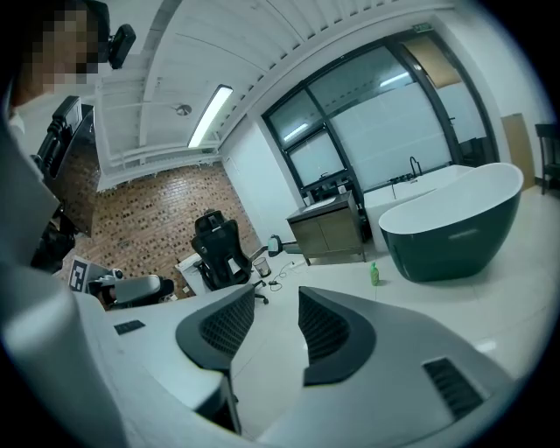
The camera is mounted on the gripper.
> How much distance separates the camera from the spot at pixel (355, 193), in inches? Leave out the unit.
74.5
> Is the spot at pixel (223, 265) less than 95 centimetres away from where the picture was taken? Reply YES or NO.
NO.
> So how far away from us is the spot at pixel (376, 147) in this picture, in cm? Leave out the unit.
145.6
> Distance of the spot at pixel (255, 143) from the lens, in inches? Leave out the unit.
82.6
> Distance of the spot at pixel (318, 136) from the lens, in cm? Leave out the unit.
180.0
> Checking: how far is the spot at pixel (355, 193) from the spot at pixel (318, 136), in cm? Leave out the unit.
106.9
